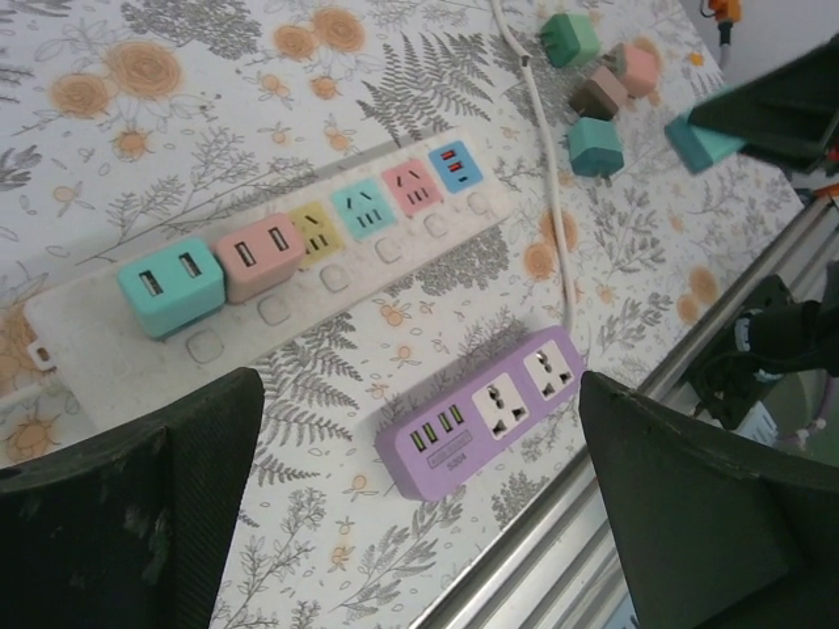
**Would a sideways shift to the camera's left take the gripper toward or away from the teal plug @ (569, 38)?
a: toward
b: away from**
b

**Suppose you stand behind the camera facing the same way. Which shoulder, left or right, is the teal plug farther from?
a: right
b: left**
b

